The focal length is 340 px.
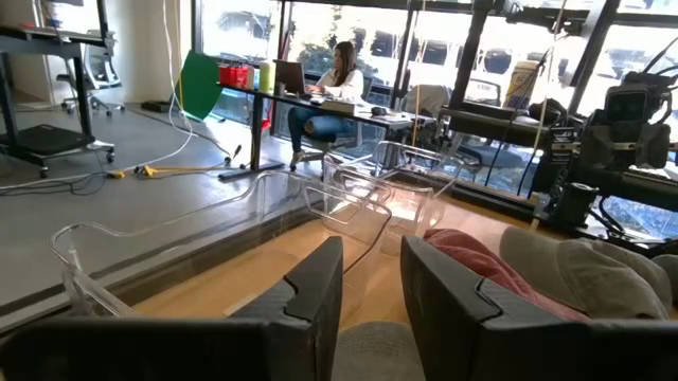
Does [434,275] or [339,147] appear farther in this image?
[339,147]

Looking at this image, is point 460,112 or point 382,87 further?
point 382,87

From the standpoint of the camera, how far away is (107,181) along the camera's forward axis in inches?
105.54

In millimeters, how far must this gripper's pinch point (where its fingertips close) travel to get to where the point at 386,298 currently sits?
309

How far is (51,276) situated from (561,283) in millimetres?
2042

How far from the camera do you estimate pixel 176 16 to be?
15.127 feet

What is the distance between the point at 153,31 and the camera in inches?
181.61

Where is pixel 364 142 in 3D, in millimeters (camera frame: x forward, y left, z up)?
(3669, -243, 550)

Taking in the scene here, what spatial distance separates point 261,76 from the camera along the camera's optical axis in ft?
8.389

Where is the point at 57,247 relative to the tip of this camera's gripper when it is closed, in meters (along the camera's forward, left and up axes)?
(0.128, 0.209, -0.018)

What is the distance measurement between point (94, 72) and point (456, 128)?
5134mm

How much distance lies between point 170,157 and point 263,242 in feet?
10.928

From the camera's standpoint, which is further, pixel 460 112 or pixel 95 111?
pixel 95 111

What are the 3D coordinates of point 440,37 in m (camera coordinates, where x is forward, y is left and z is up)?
(3.327, -0.955, 1.525)

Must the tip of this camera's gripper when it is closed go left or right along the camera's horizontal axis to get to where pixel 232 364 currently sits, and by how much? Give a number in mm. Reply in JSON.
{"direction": "left", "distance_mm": 21}

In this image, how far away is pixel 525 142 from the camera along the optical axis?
3.540 ft

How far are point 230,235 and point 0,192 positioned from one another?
9.197 feet

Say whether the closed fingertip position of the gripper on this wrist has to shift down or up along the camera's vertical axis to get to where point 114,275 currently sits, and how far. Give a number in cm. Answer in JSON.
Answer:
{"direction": "down", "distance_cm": 5.9}

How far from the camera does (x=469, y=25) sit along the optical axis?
1.126 meters

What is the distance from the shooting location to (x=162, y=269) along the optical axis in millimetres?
360

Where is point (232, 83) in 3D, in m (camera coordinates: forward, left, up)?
(2.718, 0.871, 0.881)

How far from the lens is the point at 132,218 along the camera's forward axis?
2.220 metres

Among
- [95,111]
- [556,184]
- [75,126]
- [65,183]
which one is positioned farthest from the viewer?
[95,111]

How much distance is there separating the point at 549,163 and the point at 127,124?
4788 mm

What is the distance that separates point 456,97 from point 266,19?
3.759 metres

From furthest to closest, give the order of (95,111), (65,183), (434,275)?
(95,111), (65,183), (434,275)

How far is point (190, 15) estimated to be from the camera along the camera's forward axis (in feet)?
15.117
